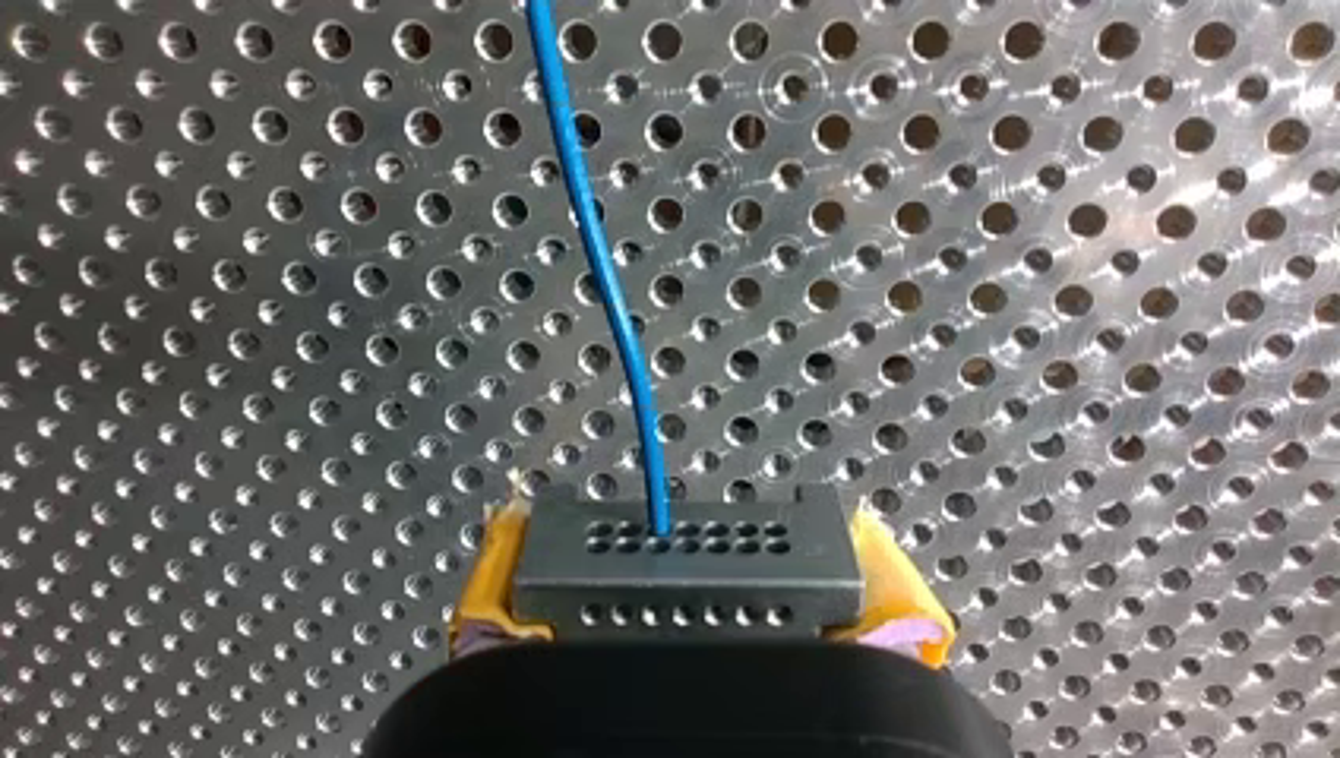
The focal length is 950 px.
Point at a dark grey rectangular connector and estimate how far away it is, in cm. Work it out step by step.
Location: (750, 576)
Edge pixels: (519, 563), (854, 563)
Span in pixels = 854 - 519 = 335 px
Physical span ≈ 3.9 cm
Depth = focal length × physical span / span in pixels = 950 × 3.9 / 335 = 11.1 cm
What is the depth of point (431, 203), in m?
0.249
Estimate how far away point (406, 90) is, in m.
0.233
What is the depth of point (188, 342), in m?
0.274
